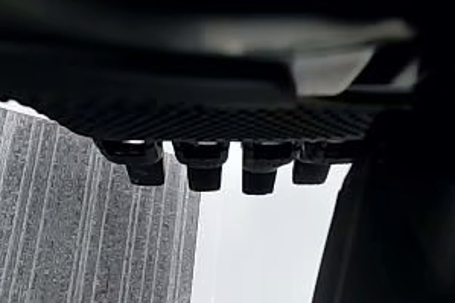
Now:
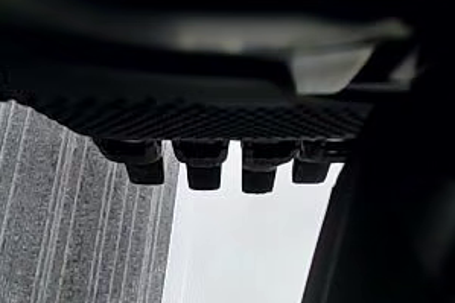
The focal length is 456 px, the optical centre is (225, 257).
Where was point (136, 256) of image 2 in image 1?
[161, 284]
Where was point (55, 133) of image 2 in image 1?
[81, 167]
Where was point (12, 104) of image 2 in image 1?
[39, 141]
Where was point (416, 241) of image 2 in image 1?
on the gripper
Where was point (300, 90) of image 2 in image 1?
on the gripper
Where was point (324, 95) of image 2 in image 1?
on the gripper
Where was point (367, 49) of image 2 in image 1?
on the gripper
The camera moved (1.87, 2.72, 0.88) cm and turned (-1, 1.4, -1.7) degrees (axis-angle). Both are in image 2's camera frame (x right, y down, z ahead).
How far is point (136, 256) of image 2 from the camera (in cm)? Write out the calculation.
In image 1: (161, 284)
Lens distortion: small
Without the rotation = (161, 284) rotated by (1, -1.4, 1.7) degrees = (149, 274)
Disparity in y = 274 - 256 = 18 px
Pixels from centre = 274 - 257 = 17 px
Depth = (focal length · move down - pixels from centre · move ahead) / disparity = (456 · 2.72 - 17 · 0.88) / 18 = (1240.32 - 14.96) / 18 = 1225.36 / 18 = 68.1 cm
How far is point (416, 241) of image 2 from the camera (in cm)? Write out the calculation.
In image 1: it moves with the camera, so can't triangulate
Estimated depth ≈ 4.4 cm
